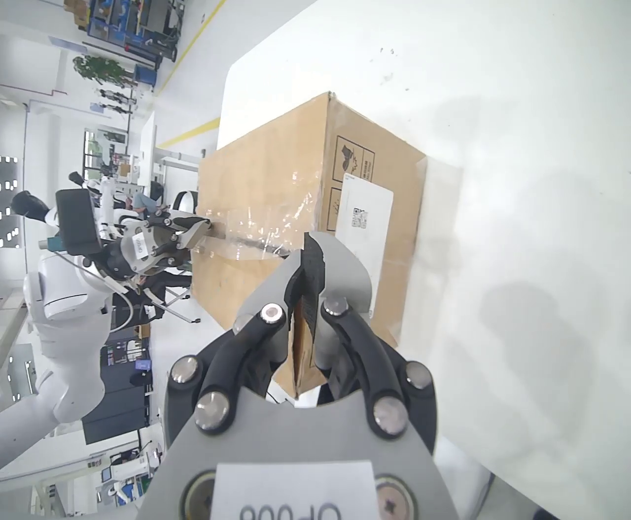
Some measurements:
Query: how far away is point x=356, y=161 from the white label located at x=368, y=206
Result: approximately 41 mm
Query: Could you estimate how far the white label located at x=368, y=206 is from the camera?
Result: approximately 209 mm
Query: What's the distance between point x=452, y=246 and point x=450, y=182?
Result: approximately 69 mm
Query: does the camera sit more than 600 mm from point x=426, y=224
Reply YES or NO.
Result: NO
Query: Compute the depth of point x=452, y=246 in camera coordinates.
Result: approximately 246 mm
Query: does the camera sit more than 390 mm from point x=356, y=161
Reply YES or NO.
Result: NO
